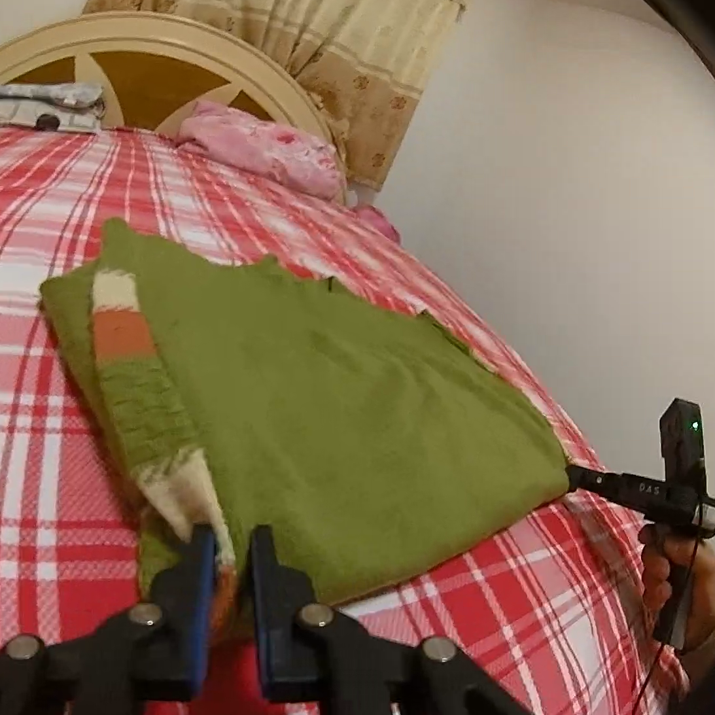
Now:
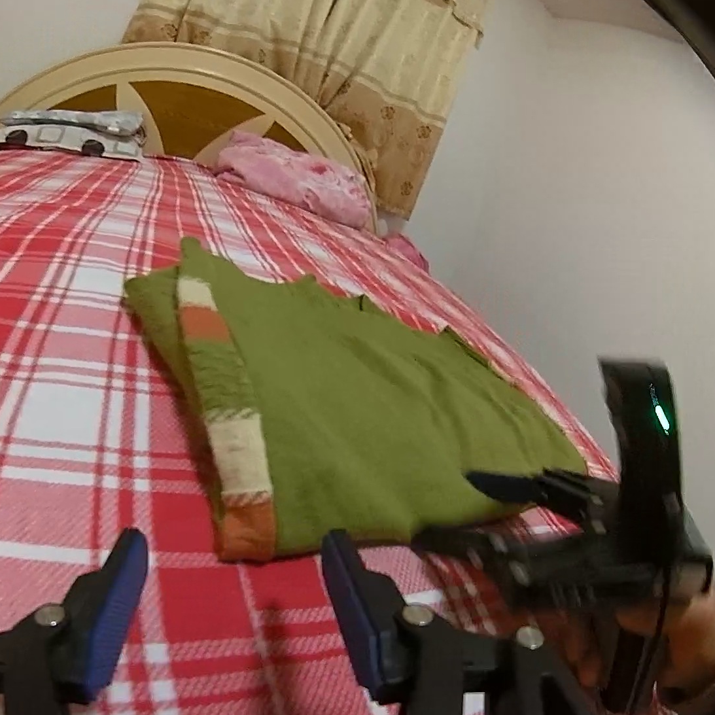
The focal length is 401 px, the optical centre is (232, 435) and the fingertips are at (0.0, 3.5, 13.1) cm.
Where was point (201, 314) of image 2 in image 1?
[118, 320]
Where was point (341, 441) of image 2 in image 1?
[301, 474]
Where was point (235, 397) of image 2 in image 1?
[165, 437]
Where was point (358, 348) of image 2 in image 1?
[325, 345]
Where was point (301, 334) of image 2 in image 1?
[259, 333]
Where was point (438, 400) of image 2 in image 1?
[417, 403]
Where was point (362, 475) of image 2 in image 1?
[326, 515]
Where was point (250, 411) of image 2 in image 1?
[188, 449]
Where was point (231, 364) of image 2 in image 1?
[156, 388]
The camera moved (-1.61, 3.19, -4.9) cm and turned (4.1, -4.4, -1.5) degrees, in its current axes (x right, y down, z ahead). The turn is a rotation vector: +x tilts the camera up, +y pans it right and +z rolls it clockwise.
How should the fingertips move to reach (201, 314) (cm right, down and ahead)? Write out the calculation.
Same point in image 1: (118, 320)
Lens distortion: small
Corrected for the turn = (118, 320) rotated by (-4.1, 4.4, 1.5) degrees = (155, 350)
Disparity in x = 155 - 201 = -46 px
Pixels from centre = 155 - 232 = -77 px
Depth = (focal length * move right - pixels from centre * move ahead) / disparity = (401 * (-1.61) - (-77) * (-4.9)) / (-46) = (-645.61 - 377.3) / (-46) = -1022.91 / (-46) = 22.2 cm
Right of the camera ~ -1.8 cm
Down from the camera ~ -6.9 cm
From the fingertips = (right, down, depth) - fingertips = (-1.8, -6.9, 22.2) - (0.0, 3.5, 13.1) = (-1.8, -10.4, 9.1) cm
Between the fingers? no
